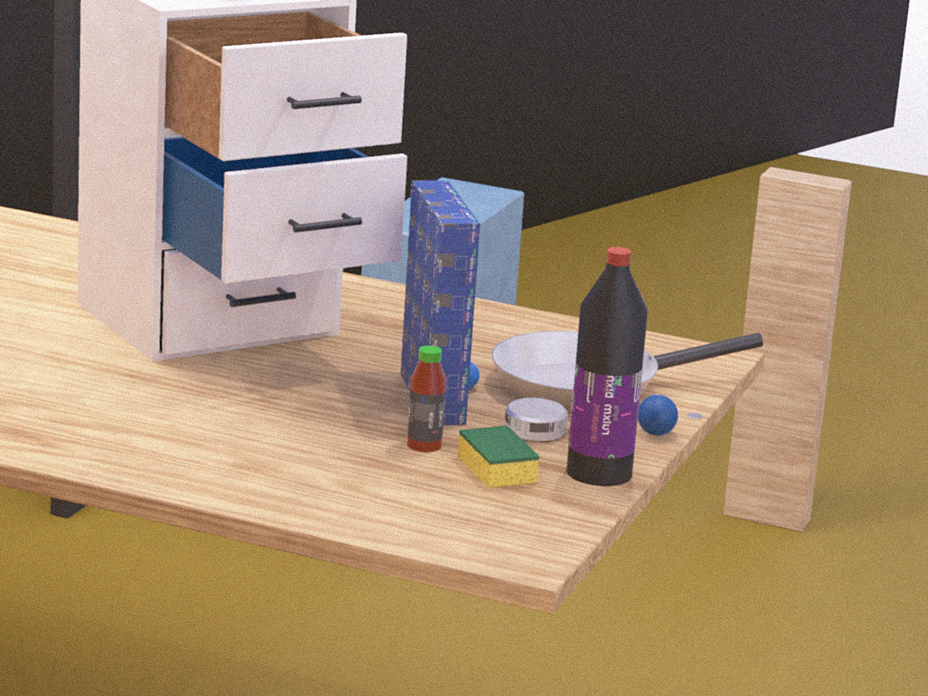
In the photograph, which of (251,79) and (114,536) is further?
(114,536)

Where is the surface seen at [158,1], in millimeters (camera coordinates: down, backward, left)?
(-480, -3490, 424)

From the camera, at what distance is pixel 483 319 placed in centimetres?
387.4

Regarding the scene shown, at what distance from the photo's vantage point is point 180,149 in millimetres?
3617

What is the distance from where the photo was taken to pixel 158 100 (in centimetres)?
348.1

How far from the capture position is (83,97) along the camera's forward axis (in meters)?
3.703

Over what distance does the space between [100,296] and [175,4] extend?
1.643 feet

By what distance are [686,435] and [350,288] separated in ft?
2.376

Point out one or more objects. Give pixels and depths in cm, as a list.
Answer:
- box (441,288): 338.4 cm
- ball (657,414): 344.0 cm

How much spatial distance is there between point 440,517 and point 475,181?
3731mm

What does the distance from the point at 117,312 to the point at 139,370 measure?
0.155m

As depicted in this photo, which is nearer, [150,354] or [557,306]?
[150,354]

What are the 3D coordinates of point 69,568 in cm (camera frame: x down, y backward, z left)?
(42.4, -484.4, 75.9)

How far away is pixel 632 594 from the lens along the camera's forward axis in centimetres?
489.5

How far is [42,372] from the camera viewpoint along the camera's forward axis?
3548 millimetres

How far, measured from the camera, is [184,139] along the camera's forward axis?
3.615 m

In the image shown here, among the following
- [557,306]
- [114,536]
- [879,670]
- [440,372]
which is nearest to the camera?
[440,372]

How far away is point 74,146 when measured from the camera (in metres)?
4.787
